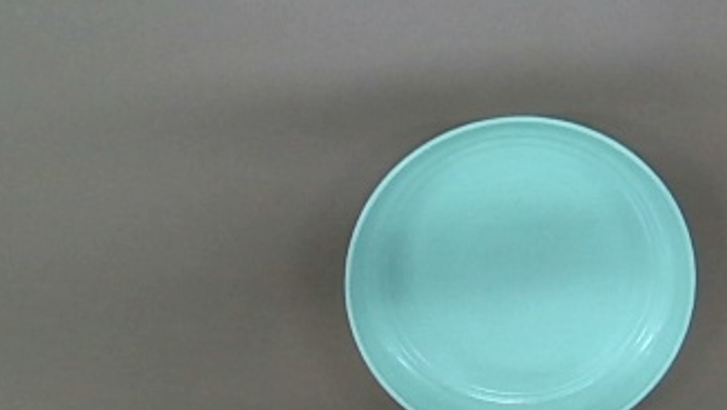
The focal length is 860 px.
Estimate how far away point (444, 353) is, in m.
0.510
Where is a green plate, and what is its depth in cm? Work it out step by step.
Location: (521, 275)
Edge pixels: (346, 282), (694, 282)
Span in pixels = 694 − 346 = 348 px
True span ≈ 19.6 cm
Depth = focal length × true span / span in pixels = 860 × 19.6 / 348 = 48.4 cm
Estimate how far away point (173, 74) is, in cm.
48.3
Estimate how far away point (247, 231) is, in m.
0.501
